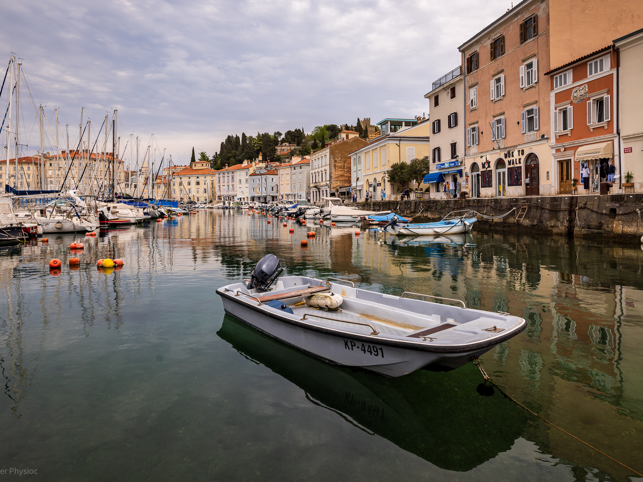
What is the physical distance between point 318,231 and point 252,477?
1256 inches

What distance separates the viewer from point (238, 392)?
6.16m

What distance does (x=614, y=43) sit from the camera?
2348 cm

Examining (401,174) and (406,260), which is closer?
(406,260)

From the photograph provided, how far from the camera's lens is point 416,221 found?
129 feet

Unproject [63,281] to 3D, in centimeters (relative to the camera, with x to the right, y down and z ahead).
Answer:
(-875, 137, 1444)

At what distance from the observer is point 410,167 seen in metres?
47.5

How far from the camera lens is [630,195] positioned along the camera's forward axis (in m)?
21.3

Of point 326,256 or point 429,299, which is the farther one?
point 326,256

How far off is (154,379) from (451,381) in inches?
177

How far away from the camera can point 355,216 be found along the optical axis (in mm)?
44074

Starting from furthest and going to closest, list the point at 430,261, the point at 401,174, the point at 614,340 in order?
the point at 401,174 → the point at 430,261 → the point at 614,340

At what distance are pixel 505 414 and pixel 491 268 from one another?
11267 mm

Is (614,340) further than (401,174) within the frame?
No

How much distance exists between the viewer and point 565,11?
2798 cm

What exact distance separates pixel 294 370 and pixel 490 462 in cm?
327

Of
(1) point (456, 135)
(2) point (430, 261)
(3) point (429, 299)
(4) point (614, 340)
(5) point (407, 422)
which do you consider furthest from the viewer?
(1) point (456, 135)

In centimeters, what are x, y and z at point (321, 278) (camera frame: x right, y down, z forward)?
(-1, 126, 1464)

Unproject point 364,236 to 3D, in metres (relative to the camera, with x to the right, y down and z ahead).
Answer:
(3.10, -0.36, 31.50)

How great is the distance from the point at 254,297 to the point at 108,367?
278 cm

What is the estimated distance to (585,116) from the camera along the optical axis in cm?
2568

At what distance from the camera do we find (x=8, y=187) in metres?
30.9

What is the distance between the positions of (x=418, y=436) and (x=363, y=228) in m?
34.0
